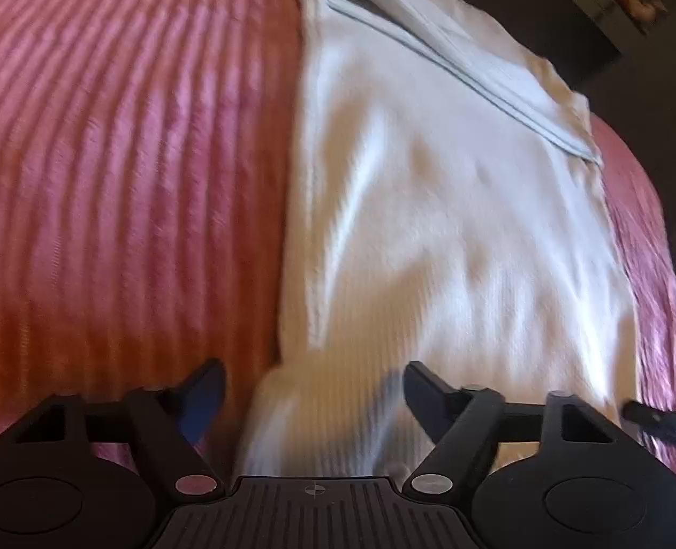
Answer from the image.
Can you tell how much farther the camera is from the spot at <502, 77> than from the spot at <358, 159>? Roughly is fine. 5 inches
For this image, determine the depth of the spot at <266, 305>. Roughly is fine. 7 inches
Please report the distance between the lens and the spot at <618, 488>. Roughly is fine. 2 inches
